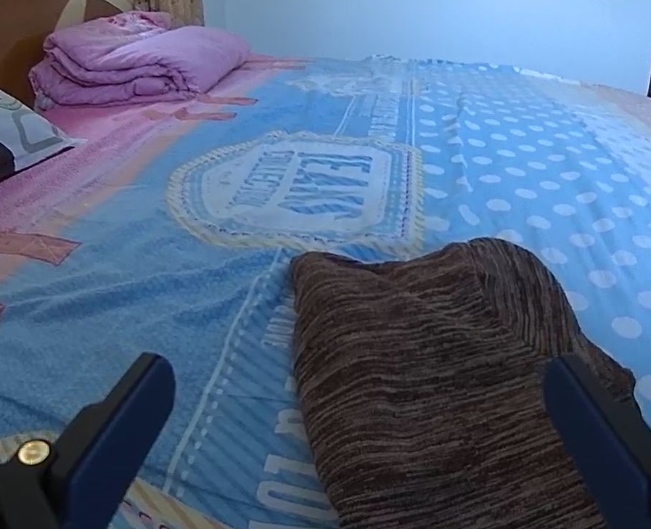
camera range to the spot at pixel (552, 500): 17 centimetres
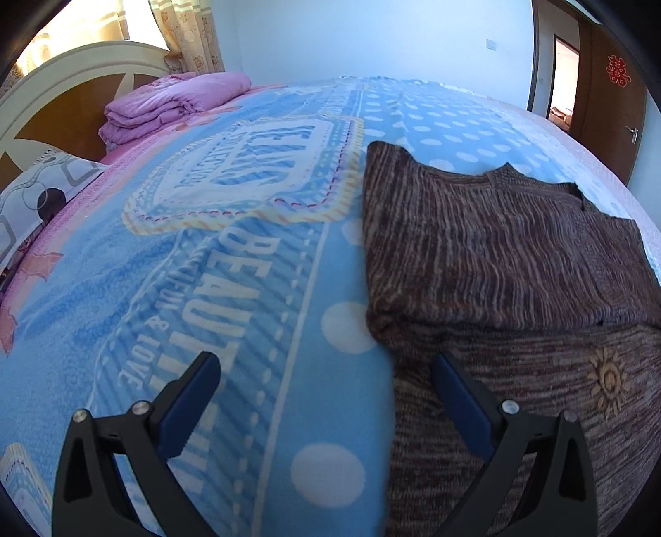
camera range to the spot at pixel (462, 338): 11 centimetres
